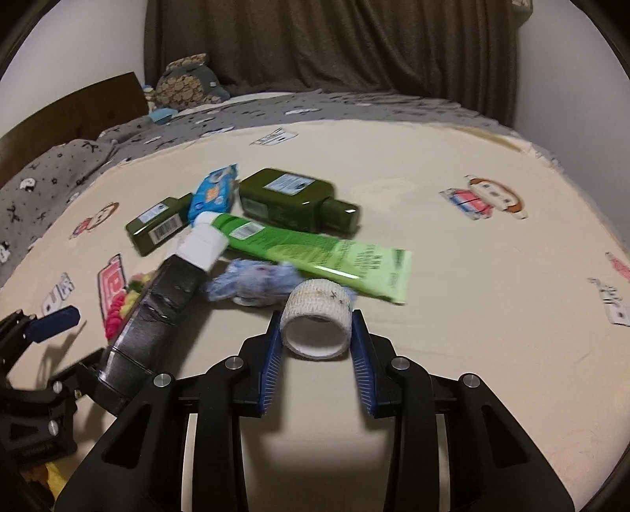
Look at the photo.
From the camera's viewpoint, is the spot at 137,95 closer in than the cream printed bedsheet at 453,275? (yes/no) no
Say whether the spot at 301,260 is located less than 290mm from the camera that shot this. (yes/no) yes
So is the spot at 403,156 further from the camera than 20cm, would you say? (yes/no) yes
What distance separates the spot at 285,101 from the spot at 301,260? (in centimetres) My estimate is 82.3cm.
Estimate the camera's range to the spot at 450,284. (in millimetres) Depth: 140mm.
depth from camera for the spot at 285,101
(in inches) 29.0in from the camera.
